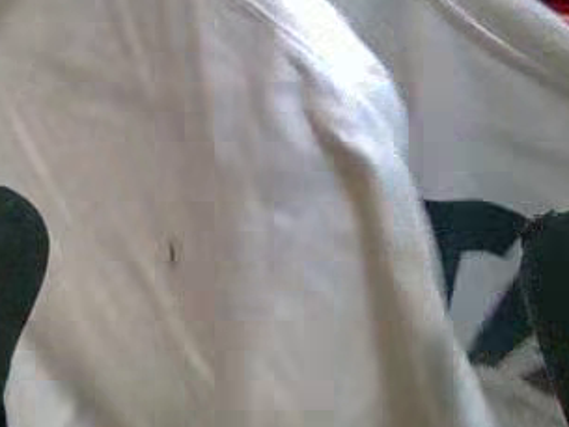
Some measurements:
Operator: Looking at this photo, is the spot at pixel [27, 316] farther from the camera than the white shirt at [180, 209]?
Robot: nope
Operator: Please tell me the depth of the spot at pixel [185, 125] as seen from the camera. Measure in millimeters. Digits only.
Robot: 212
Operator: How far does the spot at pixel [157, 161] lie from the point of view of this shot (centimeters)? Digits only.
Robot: 23.7
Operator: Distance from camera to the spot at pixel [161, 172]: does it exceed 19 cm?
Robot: yep
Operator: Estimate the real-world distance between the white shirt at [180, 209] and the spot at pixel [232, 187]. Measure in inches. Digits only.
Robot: 1.6
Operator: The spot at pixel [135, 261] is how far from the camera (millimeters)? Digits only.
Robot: 289
